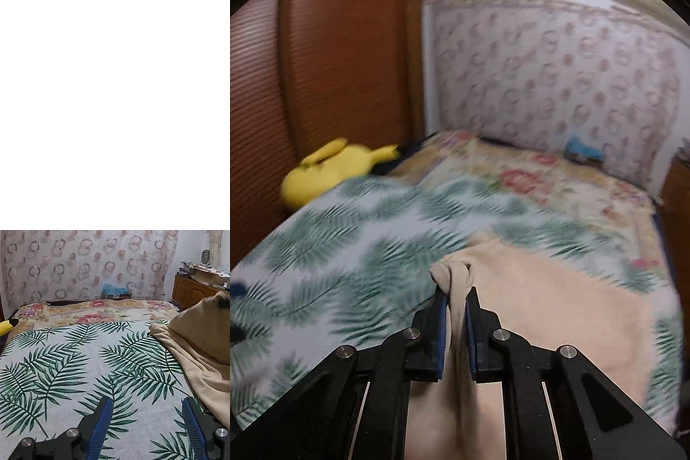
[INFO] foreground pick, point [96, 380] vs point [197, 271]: point [96, 380]
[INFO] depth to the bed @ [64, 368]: 10.5 inches
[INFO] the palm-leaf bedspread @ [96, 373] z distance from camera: 10.1 inches
